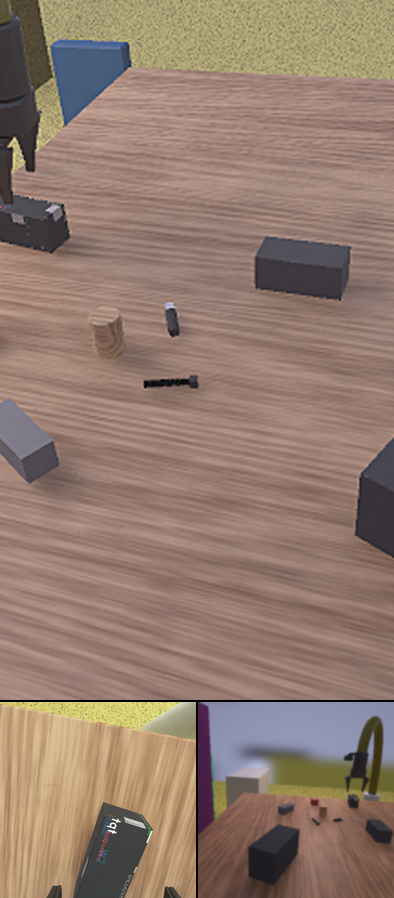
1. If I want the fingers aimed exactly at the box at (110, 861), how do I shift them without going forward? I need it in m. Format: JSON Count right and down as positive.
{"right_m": -0.001, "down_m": -0.010}
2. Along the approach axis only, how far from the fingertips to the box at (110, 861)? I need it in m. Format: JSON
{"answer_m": 0.023}
